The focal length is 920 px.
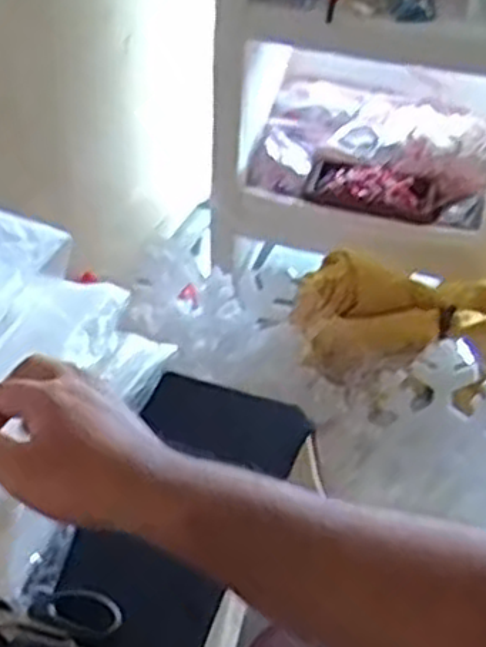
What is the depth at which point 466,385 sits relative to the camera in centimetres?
123.1

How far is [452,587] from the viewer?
1.334 feet

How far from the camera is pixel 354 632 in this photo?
42.1 cm

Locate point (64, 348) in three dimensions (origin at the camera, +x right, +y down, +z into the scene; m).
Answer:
(-0.126, 0.018, 0.643)

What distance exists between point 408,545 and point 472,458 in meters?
0.813

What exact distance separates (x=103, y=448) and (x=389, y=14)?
3.473ft

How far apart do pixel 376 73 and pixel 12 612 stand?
1.377 metres

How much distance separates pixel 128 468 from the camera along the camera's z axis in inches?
17.85

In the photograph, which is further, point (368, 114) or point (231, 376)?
point (368, 114)

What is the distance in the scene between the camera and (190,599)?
0.516 meters

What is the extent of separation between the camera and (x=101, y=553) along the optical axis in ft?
1.780

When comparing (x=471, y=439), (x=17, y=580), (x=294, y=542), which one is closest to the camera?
(x=294, y=542)

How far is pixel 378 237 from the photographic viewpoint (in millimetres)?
1515

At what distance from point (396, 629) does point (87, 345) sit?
1.027 feet

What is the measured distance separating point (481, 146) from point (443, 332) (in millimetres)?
393

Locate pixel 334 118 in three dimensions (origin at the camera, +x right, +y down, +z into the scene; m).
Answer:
(0.152, -0.344, 1.592)

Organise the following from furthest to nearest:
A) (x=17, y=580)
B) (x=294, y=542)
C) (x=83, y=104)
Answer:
(x=83, y=104)
(x=17, y=580)
(x=294, y=542)

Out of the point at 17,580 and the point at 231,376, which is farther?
the point at 231,376

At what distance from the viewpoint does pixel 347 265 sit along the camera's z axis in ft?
4.274

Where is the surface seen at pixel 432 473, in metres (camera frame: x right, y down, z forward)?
(0.246, 0.198, 1.212)

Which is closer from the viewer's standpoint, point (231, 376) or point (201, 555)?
point (201, 555)

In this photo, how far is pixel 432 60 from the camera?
1.364 metres

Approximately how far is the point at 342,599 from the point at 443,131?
49.26 inches
